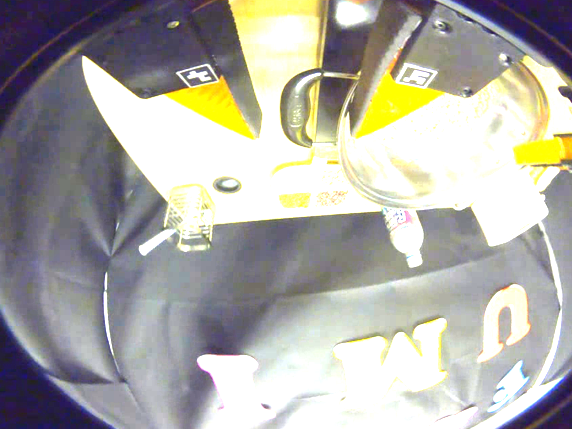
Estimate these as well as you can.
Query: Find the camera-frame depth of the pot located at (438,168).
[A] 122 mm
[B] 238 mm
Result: B
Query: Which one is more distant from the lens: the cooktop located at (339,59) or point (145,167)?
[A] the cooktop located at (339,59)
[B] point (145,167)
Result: B
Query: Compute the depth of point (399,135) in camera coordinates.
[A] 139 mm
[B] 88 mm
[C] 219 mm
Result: C
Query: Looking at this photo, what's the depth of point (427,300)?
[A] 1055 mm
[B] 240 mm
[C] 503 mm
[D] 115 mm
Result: C
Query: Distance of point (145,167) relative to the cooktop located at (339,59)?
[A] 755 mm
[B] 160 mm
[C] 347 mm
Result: C
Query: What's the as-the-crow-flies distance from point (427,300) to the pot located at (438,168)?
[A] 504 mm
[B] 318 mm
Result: A
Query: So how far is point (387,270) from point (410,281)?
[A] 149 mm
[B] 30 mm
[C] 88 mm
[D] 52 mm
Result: C
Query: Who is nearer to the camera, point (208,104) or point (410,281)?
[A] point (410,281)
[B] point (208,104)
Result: B
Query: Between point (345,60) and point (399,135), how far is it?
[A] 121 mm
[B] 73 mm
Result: A
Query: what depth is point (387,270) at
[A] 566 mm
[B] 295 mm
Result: A
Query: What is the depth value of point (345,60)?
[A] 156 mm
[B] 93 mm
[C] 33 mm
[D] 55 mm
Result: A
